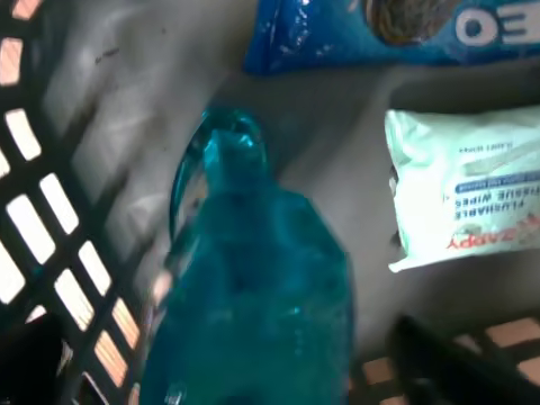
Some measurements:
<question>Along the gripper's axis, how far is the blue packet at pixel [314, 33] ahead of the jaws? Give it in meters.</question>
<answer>0.088 m</answer>
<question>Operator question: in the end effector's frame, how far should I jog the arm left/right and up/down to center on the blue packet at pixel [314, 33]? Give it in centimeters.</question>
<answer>right by 3.6 cm and up by 6.9 cm</answer>
